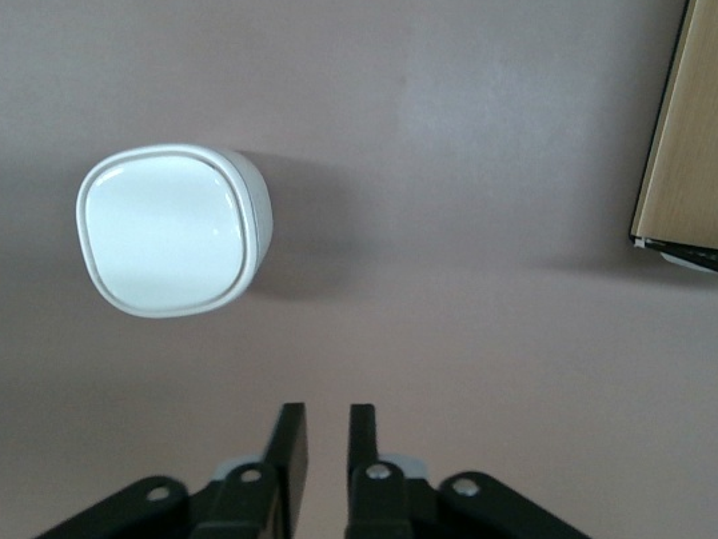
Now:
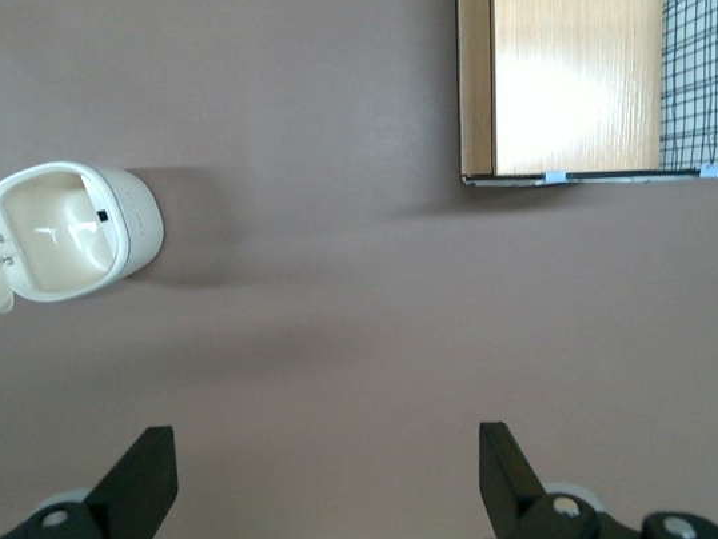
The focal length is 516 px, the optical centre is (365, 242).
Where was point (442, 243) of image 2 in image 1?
[585, 304]
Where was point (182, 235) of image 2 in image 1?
[290, 240]
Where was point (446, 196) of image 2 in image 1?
[603, 253]
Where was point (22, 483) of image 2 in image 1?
[50, 478]
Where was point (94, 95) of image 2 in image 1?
[218, 52]
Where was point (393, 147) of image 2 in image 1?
[559, 185]
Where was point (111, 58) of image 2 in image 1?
[249, 10]
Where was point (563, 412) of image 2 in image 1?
[663, 504]
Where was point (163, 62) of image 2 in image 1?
[312, 28]
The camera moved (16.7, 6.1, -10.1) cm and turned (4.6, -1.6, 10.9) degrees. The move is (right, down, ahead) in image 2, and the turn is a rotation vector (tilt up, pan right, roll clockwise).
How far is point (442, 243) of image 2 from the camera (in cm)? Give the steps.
In image 1: (585, 304)
Lens distortion: small
Corrected for the turn = (585, 304) rotated by (-4.6, 1.6, -10.9) degrees = (616, 302)
Shift in x = 616 - 442 = 174 px
Pixels from centre = 616 - 365 = 251 px
Depth = (focal length * move right - pixels from centre * move ahead) / shift = (516 * 16.7 - 251 * (-10.1)) / 174 = (8617.2 - (-2535.1)) / 174 = 11152.3 / 174 = 64.1 cm
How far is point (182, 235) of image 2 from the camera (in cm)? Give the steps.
In image 1: (290, 240)
Lens distortion: small
Corrected for the turn = (290, 240) rotated by (-4.6, 1.6, -10.9) degrees = (309, 294)
Shift in x = 309 - 182 = 127 px
Pixels from centre = 309 - 365 = -56 px
Depth = (focal length * move right - pixels from centre * move ahead) / shift = (516 * 16.7 - (-56) * (-10.1)) / 127 = (8617.2 - 565.6) / 127 = 8051.6 / 127 = 63.4 cm
